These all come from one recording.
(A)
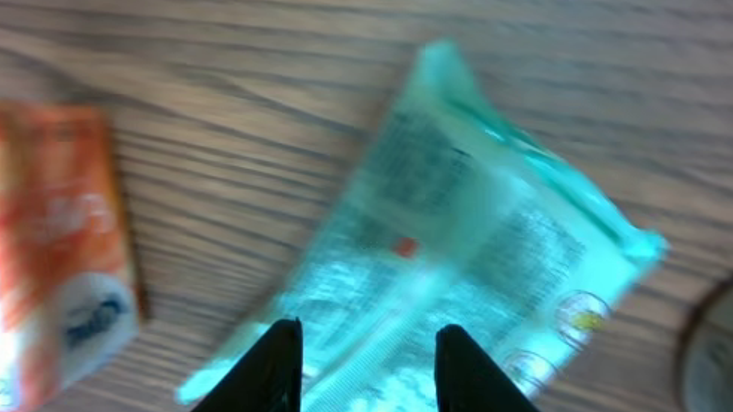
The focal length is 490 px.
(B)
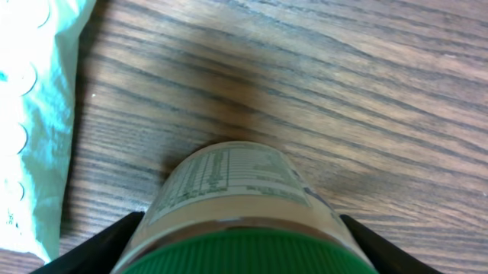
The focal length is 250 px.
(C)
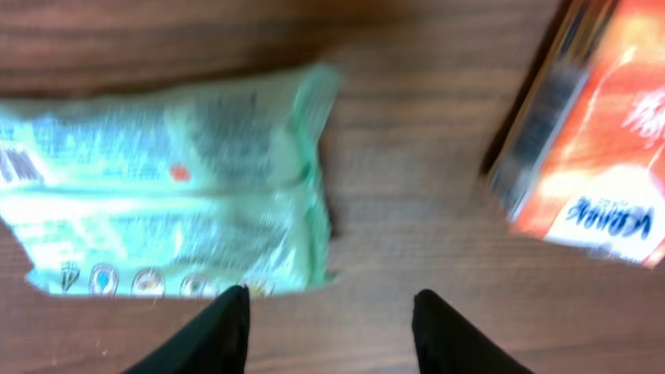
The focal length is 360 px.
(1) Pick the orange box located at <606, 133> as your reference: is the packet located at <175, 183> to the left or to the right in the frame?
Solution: left
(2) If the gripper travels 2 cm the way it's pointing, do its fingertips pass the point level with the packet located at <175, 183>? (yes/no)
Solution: no
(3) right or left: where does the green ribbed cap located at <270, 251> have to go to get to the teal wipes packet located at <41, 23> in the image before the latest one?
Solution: left
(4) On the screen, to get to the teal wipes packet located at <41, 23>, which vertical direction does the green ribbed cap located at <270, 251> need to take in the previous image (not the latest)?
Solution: up
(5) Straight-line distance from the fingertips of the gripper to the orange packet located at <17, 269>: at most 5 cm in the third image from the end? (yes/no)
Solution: no
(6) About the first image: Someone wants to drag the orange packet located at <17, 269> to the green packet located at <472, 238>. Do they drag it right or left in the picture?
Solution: right
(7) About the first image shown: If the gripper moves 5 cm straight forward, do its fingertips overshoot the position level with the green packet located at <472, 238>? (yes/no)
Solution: yes
